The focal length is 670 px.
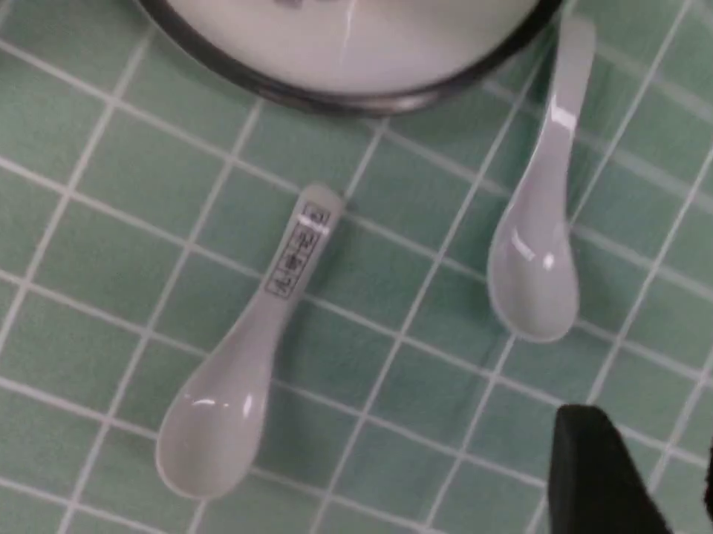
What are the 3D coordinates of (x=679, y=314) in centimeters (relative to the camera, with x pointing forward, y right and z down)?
(30.5, 15.1, 2.2)

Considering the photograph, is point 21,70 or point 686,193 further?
point 686,193

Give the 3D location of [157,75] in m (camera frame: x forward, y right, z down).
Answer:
(0.269, -0.076, -0.074)

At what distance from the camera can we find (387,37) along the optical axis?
271 mm

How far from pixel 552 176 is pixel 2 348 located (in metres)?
0.231

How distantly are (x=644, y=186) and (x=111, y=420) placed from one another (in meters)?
0.251

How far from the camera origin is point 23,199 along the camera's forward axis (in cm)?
26.8

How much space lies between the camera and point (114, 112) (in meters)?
0.268

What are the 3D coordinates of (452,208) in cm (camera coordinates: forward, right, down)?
(28.9, 4.1, -2.5)

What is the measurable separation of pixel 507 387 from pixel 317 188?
0.122 meters

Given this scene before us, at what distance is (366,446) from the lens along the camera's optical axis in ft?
0.968

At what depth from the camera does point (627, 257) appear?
300 millimetres

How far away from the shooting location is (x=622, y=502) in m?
0.087

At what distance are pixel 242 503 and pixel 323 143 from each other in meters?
0.157

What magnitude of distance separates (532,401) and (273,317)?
0.123m

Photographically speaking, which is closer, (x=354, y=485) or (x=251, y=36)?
(x=251, y=36)

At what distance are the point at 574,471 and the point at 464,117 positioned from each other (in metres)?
0.212

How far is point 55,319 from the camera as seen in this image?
0.275 meters

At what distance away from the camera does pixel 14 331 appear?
27.4cm

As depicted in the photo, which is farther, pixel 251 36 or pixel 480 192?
pixel 480 192

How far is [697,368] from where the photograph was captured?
1.012ft
